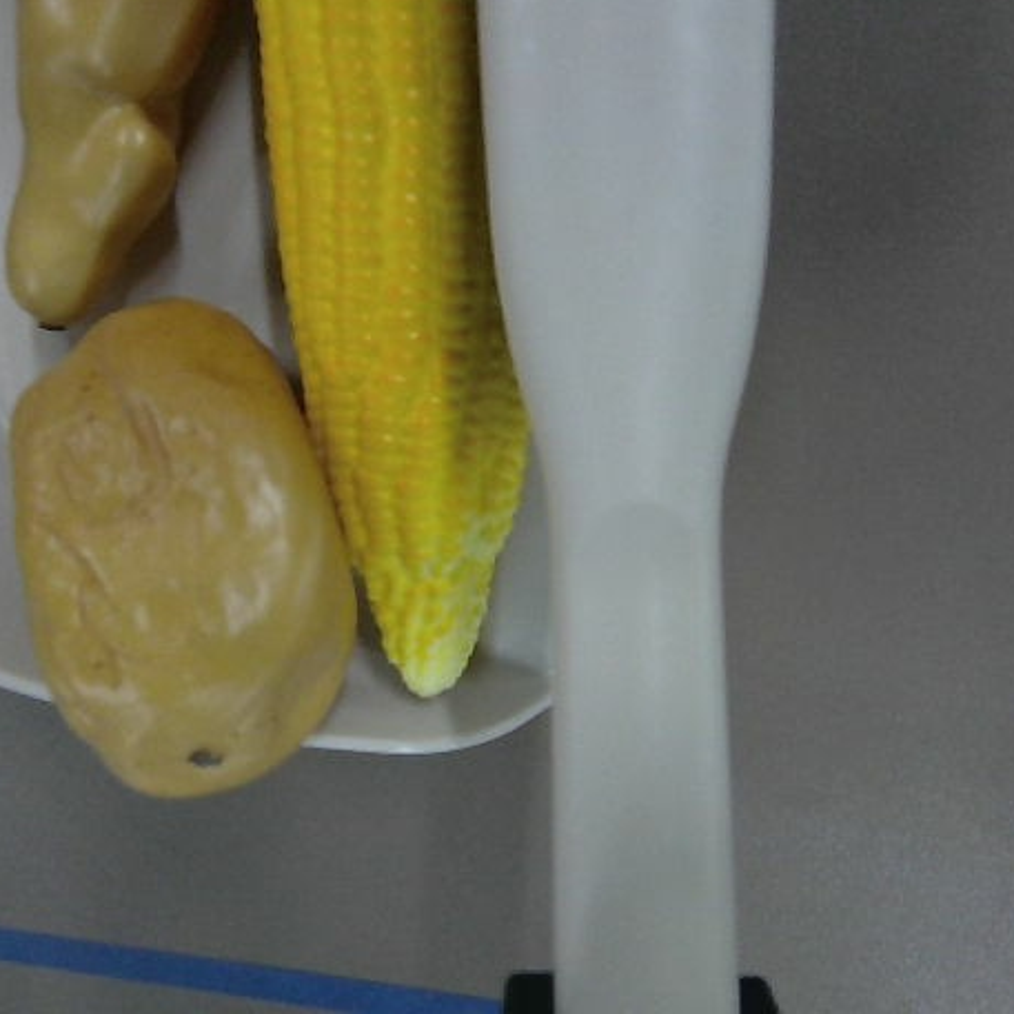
1. If a person described the potato as being to the left of the corn here, did they get it right?
Yes
2. One person says the potato is left of the corn in the camera view; another says right. Which word did the mistaken person use: left or right?
Right
